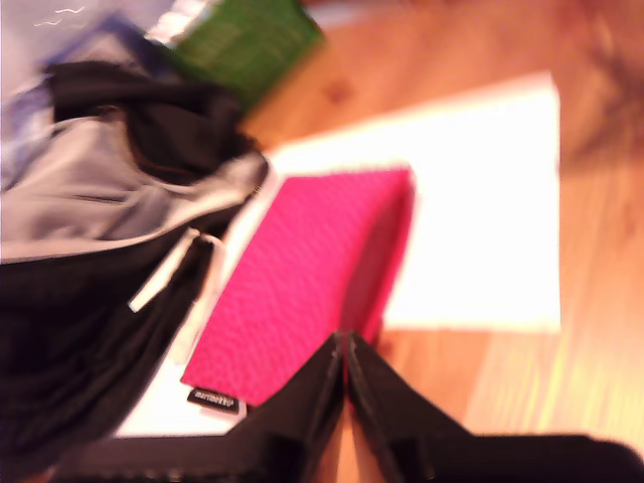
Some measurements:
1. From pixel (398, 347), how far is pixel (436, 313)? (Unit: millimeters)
approx 34 mm
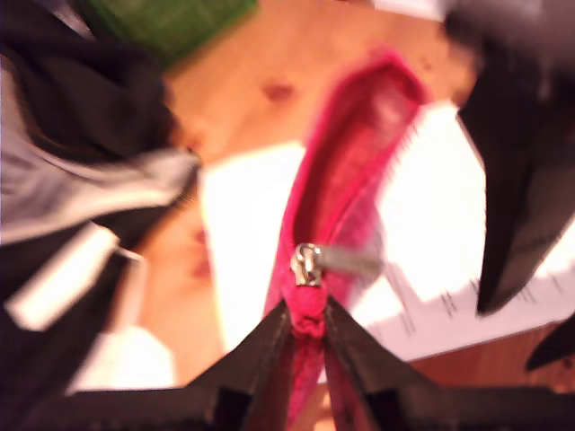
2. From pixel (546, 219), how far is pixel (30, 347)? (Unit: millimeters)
approx 362 mm
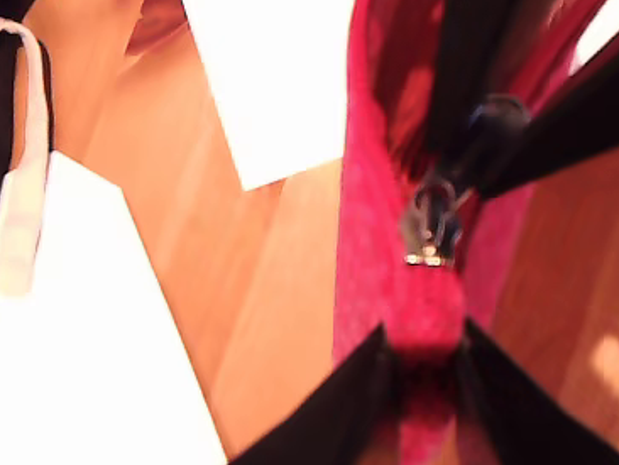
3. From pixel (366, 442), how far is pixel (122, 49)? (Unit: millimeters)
approx 301 mm
